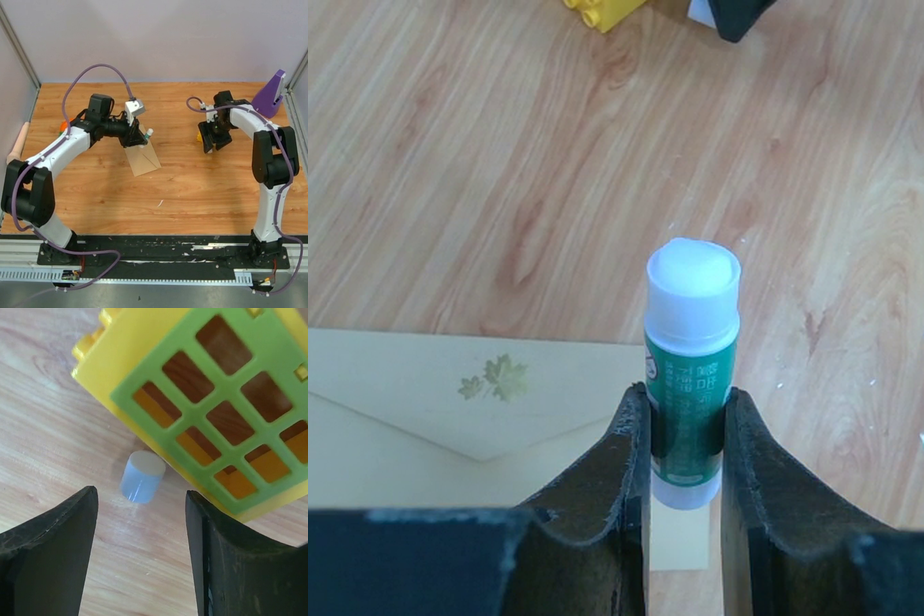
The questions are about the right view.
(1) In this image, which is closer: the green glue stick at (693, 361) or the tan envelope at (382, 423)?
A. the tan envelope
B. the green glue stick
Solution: B
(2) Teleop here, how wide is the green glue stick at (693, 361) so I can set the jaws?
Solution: 1.8 centimeters.
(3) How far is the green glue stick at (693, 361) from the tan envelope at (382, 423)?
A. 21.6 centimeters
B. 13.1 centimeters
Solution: A
